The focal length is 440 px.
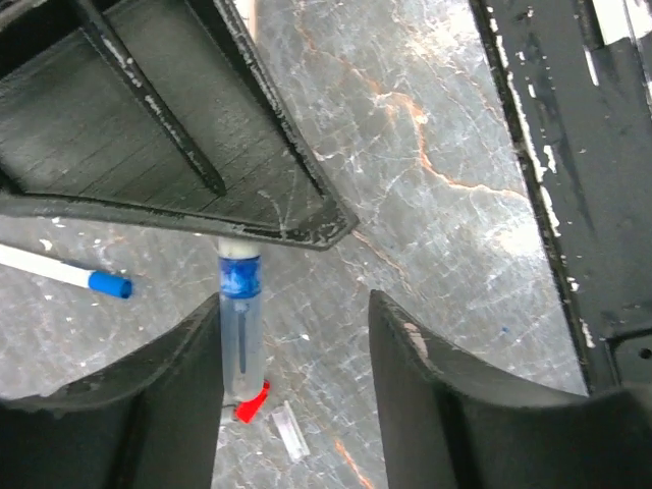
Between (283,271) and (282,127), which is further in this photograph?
(283,271)

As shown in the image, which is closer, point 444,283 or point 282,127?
point 282,127

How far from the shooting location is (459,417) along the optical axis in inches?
2.46

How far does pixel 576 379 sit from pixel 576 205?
0.105 m

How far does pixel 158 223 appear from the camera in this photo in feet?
0.314

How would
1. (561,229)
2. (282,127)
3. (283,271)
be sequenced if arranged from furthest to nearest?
(283,271) > (561,229) > (282,127)

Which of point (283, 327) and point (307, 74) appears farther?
point (283, 327)

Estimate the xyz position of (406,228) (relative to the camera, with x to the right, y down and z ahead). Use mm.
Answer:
(50, -10, 276)

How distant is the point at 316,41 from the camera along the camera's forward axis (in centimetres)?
26.8

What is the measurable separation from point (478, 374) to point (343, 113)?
21.7cm

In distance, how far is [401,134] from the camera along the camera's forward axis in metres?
0.266

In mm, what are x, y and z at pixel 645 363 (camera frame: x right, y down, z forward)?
(177, 66, 251)

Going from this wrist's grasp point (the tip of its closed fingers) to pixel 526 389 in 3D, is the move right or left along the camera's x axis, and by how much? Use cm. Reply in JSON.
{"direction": "right", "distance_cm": 4.2}

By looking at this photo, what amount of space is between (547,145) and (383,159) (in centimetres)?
9.1

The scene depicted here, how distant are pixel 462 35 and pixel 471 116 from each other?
45 mm

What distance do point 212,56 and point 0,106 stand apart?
4.3cm

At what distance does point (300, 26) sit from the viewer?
26.8cm

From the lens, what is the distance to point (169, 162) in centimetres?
9.7

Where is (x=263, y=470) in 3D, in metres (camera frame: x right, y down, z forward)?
(-0.049, 0.175, 0.337)

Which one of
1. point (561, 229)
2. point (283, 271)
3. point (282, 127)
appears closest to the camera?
point (282, 127)

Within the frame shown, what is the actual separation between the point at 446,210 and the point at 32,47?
0.750ft

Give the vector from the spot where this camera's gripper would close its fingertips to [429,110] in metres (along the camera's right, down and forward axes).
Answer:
(0.069, -0.097, 0.112)

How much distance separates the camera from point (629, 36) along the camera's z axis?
0.754 feet

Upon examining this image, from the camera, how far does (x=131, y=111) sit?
91 mm

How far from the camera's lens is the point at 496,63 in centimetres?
24.8

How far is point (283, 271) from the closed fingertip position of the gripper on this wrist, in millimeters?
154

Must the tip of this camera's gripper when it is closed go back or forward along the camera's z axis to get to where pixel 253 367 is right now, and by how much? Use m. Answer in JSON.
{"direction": "back", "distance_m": 0.028}
